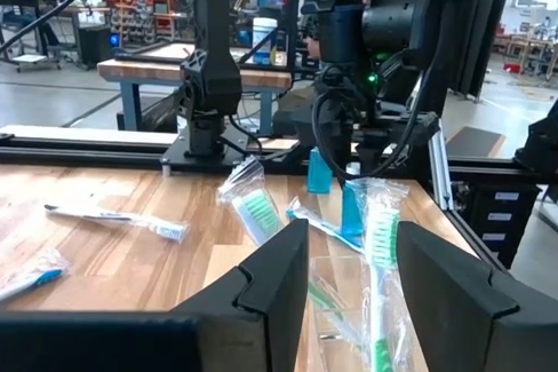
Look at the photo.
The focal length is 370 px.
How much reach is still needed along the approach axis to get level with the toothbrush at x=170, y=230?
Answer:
0.277 m
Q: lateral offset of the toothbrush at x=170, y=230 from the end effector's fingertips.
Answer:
left by 0.182 m
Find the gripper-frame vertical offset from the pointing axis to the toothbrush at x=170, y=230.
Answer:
down by 0.144 m
